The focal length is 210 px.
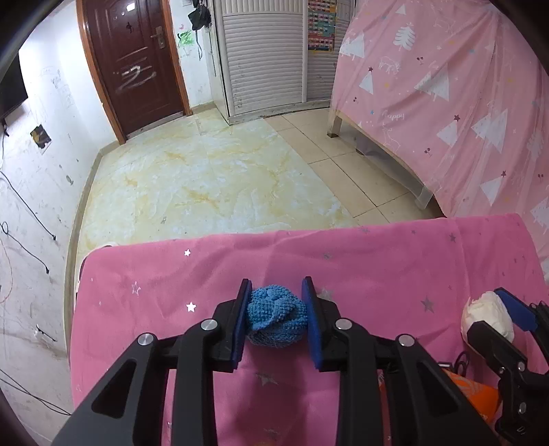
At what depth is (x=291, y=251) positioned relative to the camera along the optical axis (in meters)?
0.141

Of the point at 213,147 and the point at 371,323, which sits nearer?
the point at 371,323

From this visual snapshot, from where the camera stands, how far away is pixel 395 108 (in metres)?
0.893

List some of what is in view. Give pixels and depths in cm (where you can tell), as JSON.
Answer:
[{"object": "blue knitted ball", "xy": [276, 320], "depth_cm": 9.2}, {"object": "pink starred tablecloth", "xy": [377, 274], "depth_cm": 13.0}, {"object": "pink sheet", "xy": [463, 103]}, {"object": "tiled floor", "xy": [212, 185], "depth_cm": 126.4}, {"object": "wad", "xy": [487, 317]}]

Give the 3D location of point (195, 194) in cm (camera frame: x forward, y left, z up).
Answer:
(122.7, 49.9, 24.2)

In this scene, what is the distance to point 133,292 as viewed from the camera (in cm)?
12.4

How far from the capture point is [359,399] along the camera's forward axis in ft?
0.140

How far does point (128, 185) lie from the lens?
1324mm

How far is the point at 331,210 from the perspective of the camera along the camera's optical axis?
1.131 metres

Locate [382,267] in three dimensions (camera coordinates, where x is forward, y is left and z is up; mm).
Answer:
(132, -75, -24)

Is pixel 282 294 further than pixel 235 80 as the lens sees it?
No

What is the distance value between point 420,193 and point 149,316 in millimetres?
1296

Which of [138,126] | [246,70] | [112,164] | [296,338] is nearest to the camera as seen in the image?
[296,338]

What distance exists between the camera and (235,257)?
139 millimetres

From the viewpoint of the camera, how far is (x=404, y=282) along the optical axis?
12.5cm

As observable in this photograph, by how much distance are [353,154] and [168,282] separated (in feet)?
5.155

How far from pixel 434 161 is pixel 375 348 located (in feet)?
3.796

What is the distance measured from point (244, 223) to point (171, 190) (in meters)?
0.606
